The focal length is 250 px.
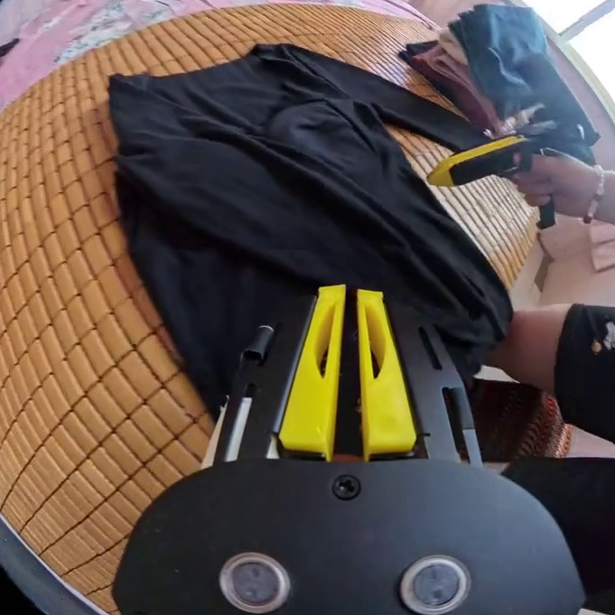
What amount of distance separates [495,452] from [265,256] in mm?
503

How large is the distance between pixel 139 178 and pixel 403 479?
0.29 m

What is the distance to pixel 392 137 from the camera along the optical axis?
294 millimetres

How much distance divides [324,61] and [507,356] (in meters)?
0.60

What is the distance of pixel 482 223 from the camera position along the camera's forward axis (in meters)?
0.34

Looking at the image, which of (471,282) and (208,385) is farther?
(471,282)

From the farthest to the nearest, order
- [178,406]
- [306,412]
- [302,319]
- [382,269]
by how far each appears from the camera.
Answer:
[382,269] > [178,406] > [302,319] > [306,412]

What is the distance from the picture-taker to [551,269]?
120.9 cm

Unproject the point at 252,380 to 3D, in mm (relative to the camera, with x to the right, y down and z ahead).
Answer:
(-18, 24, 81)

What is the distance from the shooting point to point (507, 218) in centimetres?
36.2

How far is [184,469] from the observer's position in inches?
7.46

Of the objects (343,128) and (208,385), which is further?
(343,128)

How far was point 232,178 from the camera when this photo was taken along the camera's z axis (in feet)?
0.73

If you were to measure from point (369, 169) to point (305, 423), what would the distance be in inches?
11.79

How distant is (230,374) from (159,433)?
8.5 centimetres

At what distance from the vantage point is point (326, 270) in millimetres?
242

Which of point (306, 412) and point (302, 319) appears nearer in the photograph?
point (306, 412)

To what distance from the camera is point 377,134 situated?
0.29 metres

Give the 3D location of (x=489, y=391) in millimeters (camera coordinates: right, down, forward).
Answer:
(394, 197, 452)

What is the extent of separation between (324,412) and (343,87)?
43.5cm

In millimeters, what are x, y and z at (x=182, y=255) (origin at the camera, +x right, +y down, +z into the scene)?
(-113, -44, 215)

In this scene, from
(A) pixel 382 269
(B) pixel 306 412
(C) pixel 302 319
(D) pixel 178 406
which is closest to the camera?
(B) pixel 306 412

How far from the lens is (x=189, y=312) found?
0.20 meters
